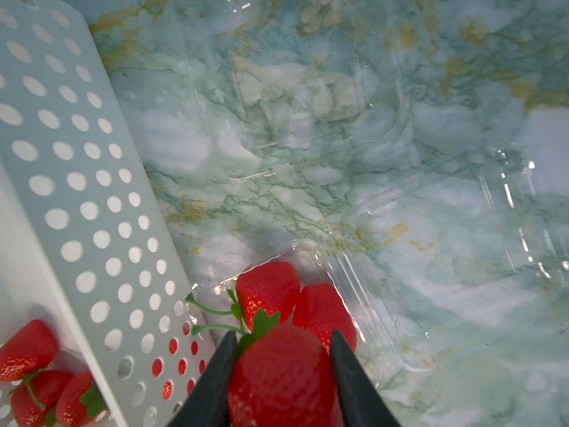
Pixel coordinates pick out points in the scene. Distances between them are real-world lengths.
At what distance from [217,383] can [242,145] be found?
124mm

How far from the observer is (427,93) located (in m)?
0.136

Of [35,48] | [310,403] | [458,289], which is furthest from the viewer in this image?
[458,289]

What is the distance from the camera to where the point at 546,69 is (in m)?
0.128

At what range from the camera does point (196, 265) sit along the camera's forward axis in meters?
0.178

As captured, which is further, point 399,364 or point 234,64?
point 399,364

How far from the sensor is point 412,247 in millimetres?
155

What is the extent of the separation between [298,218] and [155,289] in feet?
0.334

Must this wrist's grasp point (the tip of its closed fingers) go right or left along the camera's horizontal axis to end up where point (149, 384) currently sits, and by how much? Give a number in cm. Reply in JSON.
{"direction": "left", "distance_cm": 7.0}

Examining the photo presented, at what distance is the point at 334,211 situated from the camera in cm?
15.6

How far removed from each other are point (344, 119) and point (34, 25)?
0.561 ft

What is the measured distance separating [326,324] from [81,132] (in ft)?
0.571

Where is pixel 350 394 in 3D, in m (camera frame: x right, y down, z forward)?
(0.016, 0.042, 0.061)

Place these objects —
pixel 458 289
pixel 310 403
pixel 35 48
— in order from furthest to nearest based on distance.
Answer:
pixel 458 289 → pixel 35 48 → pixel 310 403

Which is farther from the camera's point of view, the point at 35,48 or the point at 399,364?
the point at 399,364

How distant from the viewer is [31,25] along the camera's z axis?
0.113 meters

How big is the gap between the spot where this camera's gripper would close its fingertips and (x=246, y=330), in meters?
0.087

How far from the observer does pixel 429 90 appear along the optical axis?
13.6 cm

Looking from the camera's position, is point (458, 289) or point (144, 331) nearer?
point (144, 331)

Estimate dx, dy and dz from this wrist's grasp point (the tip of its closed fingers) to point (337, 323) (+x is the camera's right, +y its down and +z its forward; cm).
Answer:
(3.6, 1.2, 5.0)

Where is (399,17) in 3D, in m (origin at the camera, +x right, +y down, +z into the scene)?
(0.062, -0.099, 0.130)

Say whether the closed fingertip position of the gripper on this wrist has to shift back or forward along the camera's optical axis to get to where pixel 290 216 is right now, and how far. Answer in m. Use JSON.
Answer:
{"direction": "forward", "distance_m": 0.065}

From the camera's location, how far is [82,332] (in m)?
0.103

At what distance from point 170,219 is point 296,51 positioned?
5.28 inches

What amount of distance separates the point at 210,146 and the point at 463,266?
0.577 feet

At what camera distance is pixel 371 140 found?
14.5cm

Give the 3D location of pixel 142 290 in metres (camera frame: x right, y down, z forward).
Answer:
(-0.085, 0.043, 0.139)
